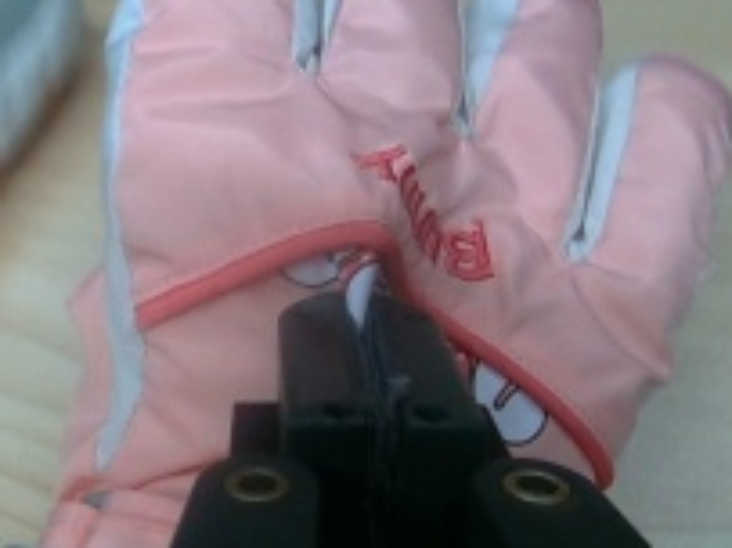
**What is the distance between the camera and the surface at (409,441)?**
about 3 inches

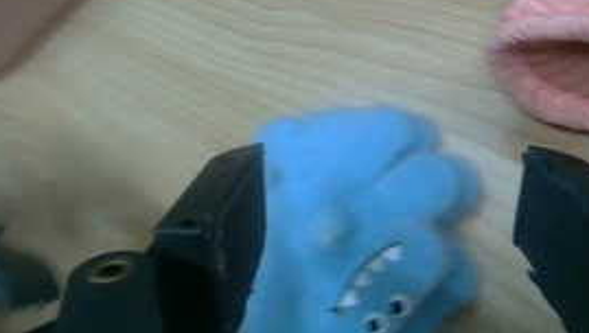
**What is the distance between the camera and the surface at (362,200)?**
about 6 inches

